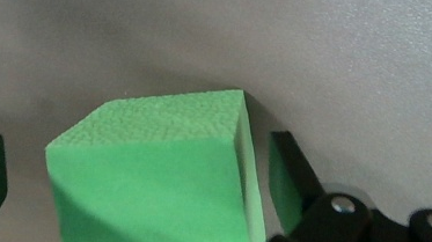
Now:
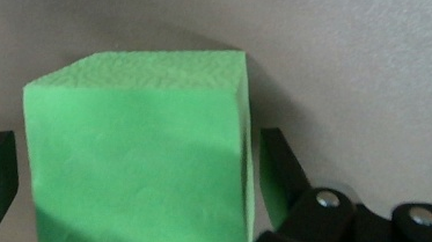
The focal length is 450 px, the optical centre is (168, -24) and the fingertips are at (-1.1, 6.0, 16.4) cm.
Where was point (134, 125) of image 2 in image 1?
[146, 176]
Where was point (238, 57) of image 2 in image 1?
[236, 97]
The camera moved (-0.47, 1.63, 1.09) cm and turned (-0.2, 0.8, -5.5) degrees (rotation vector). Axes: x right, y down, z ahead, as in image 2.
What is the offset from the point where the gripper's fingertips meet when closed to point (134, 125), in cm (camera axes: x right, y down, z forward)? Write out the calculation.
Match in image 1: (146, 176)
Lens distortion: small
Corrected for the turn = (146, 176) rotated by (0.2, -0.8, 5.5) degrees = (121, 171)
Parallax in y = 171 − 125 = 46 px
Pixels from centre = 171 − (-24) = 195 px
Depth = (focal length × move down − pixels from centre × move ahead) ÷ parallax = (450 × 1.63 − 195 × 1.09) ÷ 46 = (733.5 − 212.55) ÷ 46 = 520.95 ÷ 46 = 11.3 cm
Right of the camera = (x − centre x) × depth ÷ focal length = (134 − 168) × 11.3 ÷ 450 = -0.9 cm
Down from the camera = (y − centre y) × depth ÷ focal length = (125 − (-24)) × 11.3 ÷ 450 = 3.7 cm
From the fingertips = (right, down, depth) − fingertips = (-0.9, 3.7, 11.3) − (-1.1, 6.0, 16.4) = (0.2, -2.3, -5.1) cm
Would closing now pinch that exact spot? no
